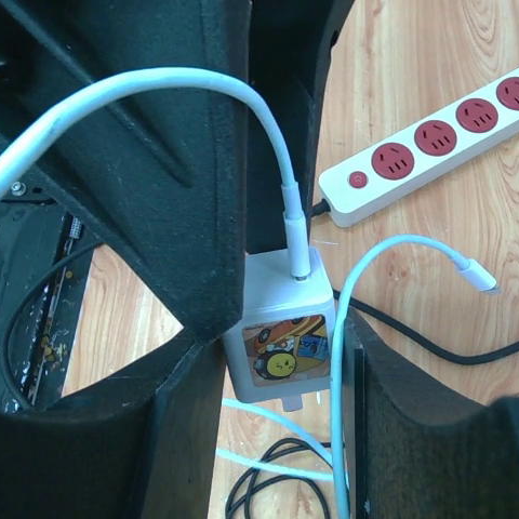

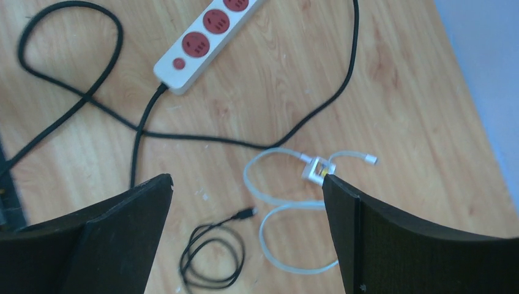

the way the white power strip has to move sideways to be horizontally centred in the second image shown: right.
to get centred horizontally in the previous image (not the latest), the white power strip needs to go left.
